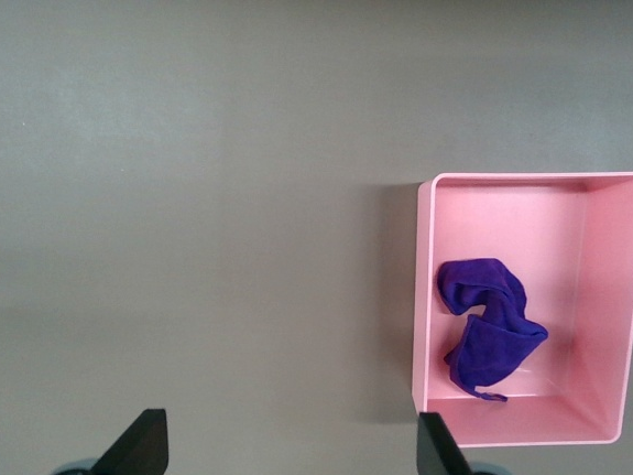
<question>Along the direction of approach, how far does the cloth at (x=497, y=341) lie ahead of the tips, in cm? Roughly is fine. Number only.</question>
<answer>36</answer>
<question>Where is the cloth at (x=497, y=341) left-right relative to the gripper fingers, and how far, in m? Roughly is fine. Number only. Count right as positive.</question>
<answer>0.23</answer>
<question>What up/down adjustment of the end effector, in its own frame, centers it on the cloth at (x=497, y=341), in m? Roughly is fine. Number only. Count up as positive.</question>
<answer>-0.08</answer>
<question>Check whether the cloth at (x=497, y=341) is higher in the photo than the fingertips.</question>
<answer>yes</answer>
